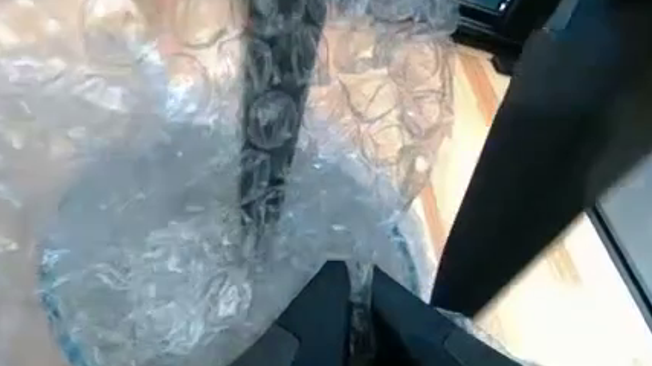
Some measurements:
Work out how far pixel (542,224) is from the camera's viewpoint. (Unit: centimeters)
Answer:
10.3 cm
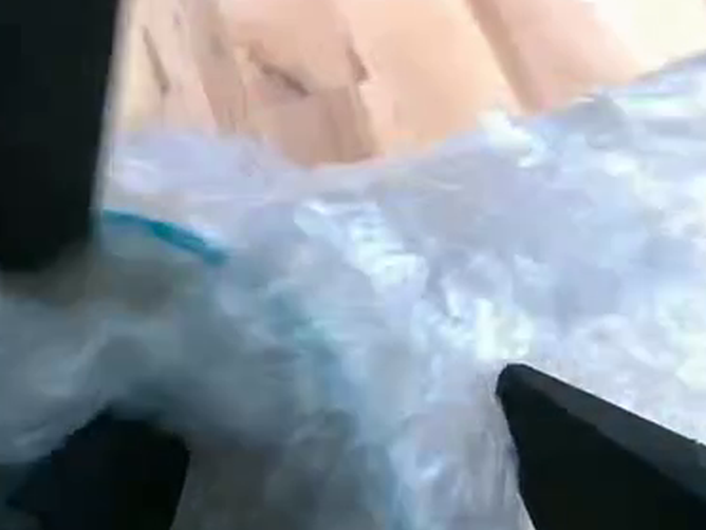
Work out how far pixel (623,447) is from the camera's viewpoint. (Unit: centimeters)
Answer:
7.5 cm
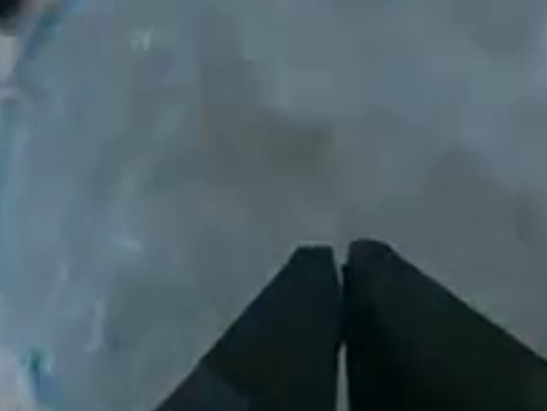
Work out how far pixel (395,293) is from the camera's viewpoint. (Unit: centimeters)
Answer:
9.1 cm
